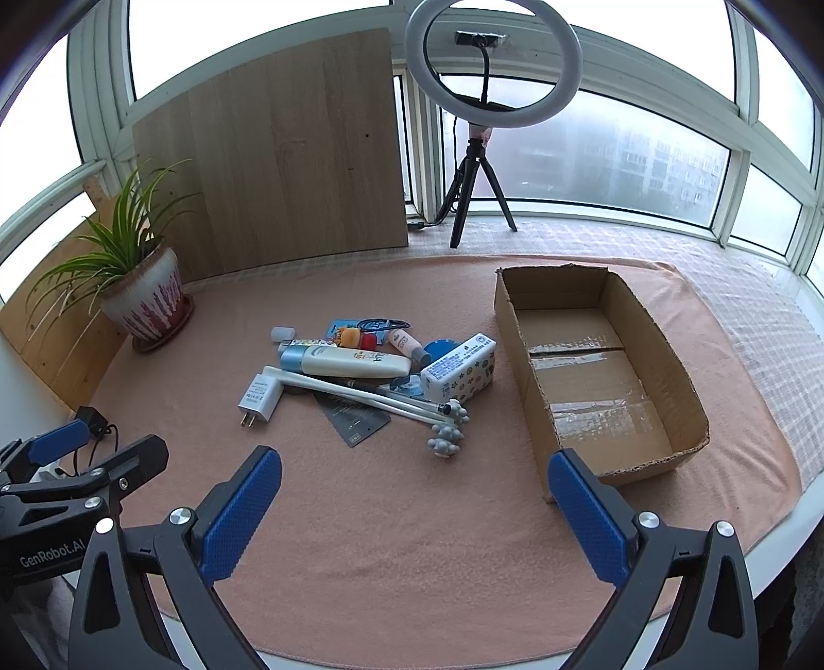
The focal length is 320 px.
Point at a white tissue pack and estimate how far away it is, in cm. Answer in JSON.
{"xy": [460, 366], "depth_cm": 28.1}
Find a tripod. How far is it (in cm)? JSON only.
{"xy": [471, 163], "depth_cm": 45.8}
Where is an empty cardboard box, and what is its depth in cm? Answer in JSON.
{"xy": [603, 371], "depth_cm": 32.1}
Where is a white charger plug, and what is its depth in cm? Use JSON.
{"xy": [262, 393], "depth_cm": 31.7}
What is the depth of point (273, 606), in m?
0.189
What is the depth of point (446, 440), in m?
0.252
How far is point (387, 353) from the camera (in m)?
0.372
